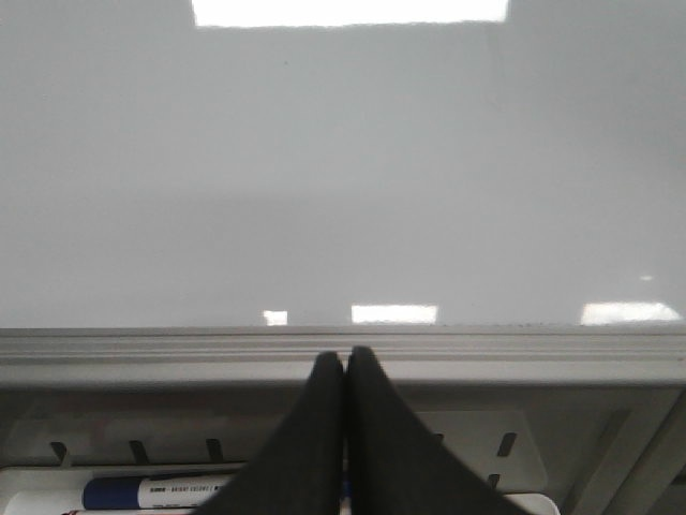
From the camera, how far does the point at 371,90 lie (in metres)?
0.187

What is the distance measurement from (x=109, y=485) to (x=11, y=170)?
190 mm

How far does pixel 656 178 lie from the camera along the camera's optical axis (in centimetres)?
19.4

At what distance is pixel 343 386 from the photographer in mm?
95

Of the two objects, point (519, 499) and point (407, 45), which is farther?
point (519, 499)

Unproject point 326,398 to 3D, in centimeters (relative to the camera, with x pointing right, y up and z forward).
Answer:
(-0.4, -2.6, 9.0)

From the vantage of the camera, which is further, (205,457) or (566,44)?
(205,457)

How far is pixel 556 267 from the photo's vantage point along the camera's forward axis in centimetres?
18.7

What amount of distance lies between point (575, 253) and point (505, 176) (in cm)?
3.7

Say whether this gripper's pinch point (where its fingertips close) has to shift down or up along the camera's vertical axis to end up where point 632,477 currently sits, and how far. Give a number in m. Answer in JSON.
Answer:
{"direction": "down", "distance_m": 0.095}

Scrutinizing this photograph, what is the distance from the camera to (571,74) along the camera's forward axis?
195 millimetres

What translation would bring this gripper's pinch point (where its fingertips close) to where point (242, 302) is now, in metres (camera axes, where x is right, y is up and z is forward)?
(-0.036, 0.013, 0.060)

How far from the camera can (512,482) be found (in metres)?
0.321

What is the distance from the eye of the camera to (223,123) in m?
0.182

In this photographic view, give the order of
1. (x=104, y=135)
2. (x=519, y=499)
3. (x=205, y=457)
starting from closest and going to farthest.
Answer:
(x=104, y=135) < (x=205, y=457) < (x=519, y=499)

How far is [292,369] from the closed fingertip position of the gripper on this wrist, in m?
0.062

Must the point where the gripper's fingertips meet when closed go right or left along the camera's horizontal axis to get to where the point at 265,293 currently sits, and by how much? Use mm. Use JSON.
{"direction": "left", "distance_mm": 29}

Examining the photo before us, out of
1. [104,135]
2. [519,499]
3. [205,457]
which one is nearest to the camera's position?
[104,135]

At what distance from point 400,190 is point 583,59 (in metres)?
0.085

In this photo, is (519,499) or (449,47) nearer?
(449,47)

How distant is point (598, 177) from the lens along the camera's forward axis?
0.193m

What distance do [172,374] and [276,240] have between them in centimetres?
5.6

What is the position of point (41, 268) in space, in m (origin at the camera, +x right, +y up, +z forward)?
(-0.100, -0.007, 0.174)

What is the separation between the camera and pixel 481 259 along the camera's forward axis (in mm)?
186

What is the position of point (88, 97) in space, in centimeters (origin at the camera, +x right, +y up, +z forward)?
(-8.7, 5.0, 17.8)

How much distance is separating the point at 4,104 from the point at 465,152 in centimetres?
15.7

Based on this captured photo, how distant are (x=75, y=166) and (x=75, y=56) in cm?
3.8
